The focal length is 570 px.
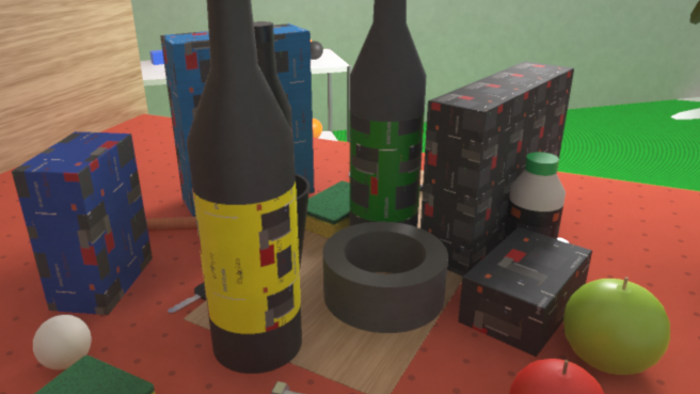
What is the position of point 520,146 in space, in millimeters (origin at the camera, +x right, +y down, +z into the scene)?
(173, -51, 586)

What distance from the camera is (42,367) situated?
18.02 inches

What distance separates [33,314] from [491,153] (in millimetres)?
451

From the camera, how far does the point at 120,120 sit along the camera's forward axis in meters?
1.018

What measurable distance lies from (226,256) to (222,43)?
0.149 meters

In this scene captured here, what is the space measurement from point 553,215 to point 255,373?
12.65 inches

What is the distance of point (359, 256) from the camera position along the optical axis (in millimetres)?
568

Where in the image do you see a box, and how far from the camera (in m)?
(523, 288), 0.477 m

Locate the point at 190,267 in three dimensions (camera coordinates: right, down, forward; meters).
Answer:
(-0.167, 0.074, 0.593)

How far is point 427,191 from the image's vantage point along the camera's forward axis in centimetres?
57.1

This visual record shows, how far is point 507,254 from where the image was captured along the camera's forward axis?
1.724 feet

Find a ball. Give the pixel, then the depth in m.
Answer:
(61, 342), 0.435 m

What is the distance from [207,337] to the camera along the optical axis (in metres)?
0.493

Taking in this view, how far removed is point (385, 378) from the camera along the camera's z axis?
0.451 m

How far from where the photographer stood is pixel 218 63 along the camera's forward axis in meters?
0.370

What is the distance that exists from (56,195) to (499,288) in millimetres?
378
